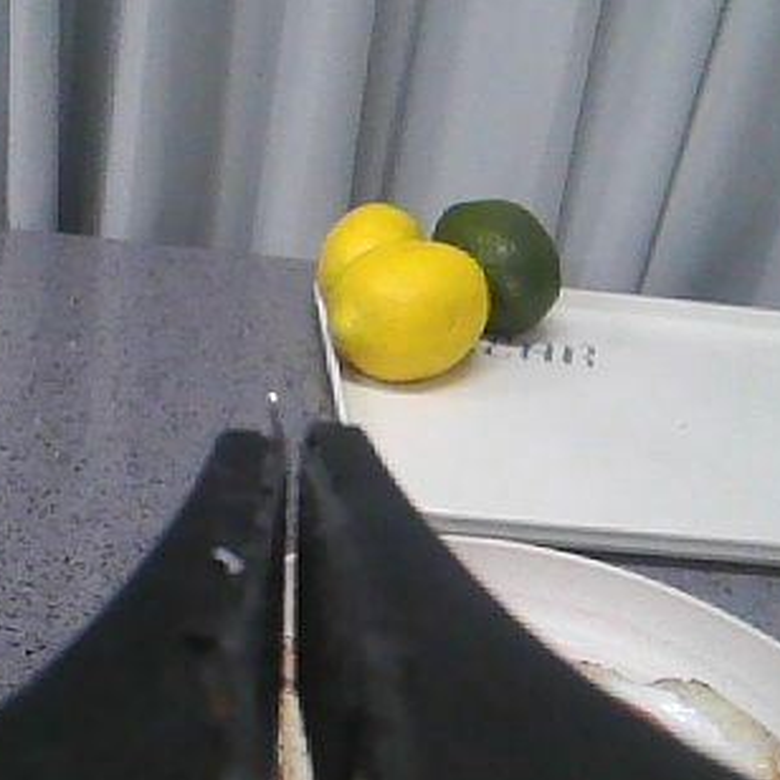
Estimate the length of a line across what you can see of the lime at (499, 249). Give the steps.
True span ≈ 7.2 cm
Opposite edges: (471, 201), (541, 321)
Apparent span = sqrt((541 - 471)^2 + (321 - 201)^2) = 139 px
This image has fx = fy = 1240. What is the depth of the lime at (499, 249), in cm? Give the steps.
Depth = focal length * true span / apparent span = 1240 * 7.2 / 139 = 64.2 cm
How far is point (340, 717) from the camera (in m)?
0.085
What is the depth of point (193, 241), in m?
0.789
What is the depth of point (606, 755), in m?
0.065
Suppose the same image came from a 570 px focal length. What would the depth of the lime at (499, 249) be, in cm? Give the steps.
Depth = focal length * true span / apparent span = 570 * 7.2 / 139 = 29.5 cm
